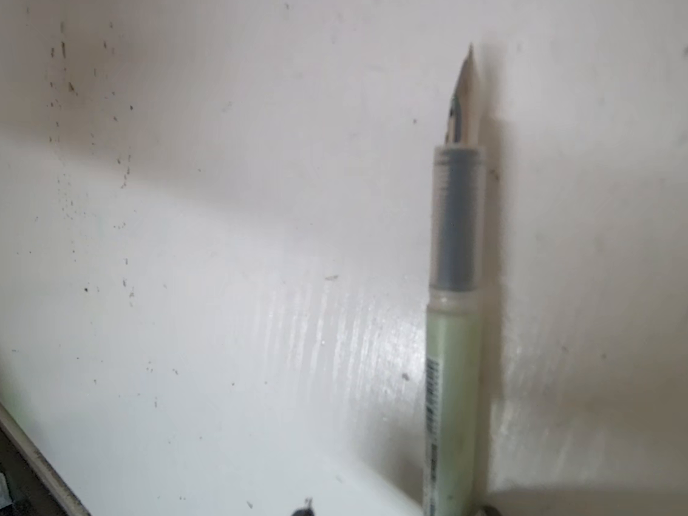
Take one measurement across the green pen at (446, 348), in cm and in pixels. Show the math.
Real span ≈ 1.2 cm
Opposite edges: (426, 348), (480, 349)
Span in pixels = √((480 − 426)² + (349 − 348)²) = 54 px
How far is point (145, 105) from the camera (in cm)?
13.8
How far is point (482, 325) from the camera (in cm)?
8.8
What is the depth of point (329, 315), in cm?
11.0
